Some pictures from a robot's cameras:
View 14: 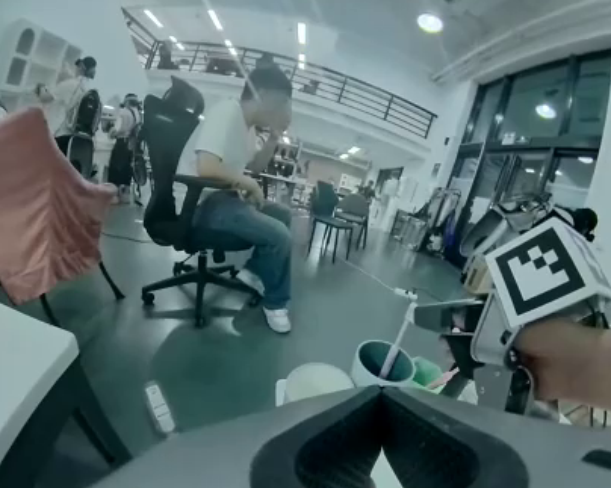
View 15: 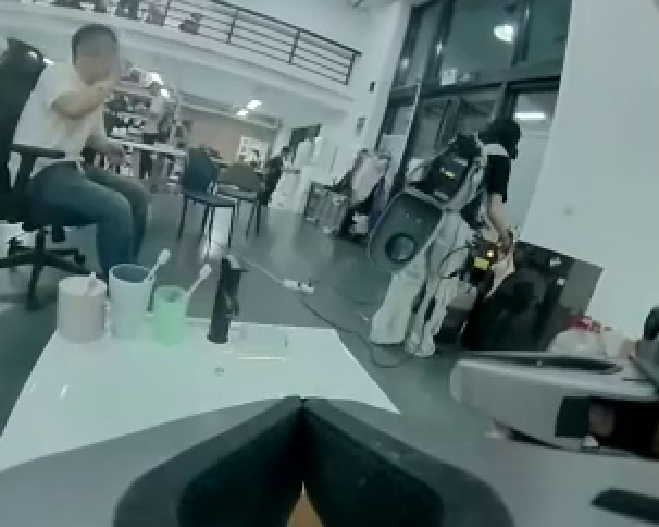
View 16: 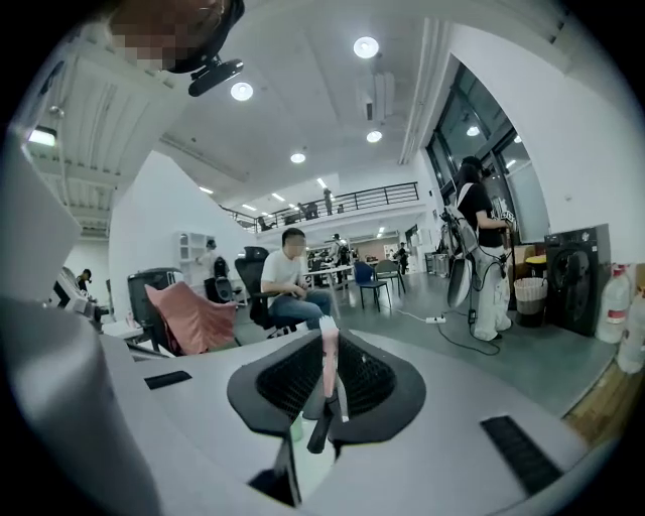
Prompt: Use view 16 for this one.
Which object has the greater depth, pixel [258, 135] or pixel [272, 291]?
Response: pixel [258, 135]

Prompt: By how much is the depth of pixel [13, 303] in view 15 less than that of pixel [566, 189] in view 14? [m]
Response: 0.77

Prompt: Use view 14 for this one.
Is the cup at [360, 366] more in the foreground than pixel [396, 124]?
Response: yes

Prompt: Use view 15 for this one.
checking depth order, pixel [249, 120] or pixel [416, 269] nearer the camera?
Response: pixel [416, 269]

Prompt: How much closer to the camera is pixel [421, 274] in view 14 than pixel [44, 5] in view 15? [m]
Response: 0.60

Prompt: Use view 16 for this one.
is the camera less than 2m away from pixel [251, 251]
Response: yes

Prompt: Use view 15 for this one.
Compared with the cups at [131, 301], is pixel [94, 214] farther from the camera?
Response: yes

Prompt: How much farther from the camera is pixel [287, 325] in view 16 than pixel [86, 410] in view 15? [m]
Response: 0.87

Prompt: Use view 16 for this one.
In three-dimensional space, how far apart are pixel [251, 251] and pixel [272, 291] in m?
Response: 0.60

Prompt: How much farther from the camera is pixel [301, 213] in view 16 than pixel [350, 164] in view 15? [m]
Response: 0.87

